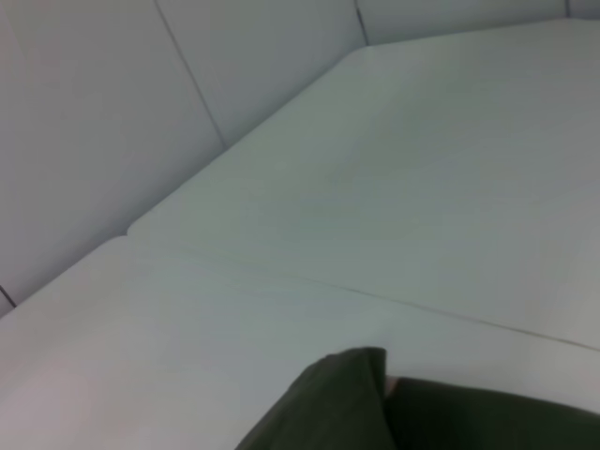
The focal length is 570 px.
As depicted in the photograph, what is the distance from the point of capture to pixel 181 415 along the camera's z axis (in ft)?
1.424

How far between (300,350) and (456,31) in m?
0.714

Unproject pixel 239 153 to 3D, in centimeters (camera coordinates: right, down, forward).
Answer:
(-9.9, -11.3, 86.0)

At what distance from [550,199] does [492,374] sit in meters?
0.199

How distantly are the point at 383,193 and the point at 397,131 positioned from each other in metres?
0.149

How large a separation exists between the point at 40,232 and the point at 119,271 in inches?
5.87

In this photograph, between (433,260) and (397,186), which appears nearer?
(433,260)

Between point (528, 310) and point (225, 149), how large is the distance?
0.633 metres

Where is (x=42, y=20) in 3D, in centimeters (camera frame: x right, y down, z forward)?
(-32.2, -25.5, 70.3)

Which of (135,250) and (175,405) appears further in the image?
(135,250)

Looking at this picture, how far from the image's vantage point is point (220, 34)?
89.0cm

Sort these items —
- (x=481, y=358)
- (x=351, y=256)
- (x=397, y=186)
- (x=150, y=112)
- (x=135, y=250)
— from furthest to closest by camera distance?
(x=150, y=112) → (x=135, y=250) → (x=397, y=186) → (x=351, y=256) → (x=481, y=358)

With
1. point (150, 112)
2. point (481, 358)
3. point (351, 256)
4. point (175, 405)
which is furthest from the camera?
point (150, 112)

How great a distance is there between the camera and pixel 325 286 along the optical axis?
50.4 centimetres

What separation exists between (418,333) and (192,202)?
1.434ft

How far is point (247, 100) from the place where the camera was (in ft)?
3.113

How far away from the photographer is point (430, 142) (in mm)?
664

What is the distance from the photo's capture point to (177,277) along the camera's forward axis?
61.4cm

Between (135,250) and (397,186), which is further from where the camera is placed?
(135,250)

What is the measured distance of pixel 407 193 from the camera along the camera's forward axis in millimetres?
587

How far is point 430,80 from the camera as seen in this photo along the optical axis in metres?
0.824

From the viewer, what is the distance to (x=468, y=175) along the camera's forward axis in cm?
57.3

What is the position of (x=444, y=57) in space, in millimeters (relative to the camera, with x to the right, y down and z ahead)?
(215, -262, 881)
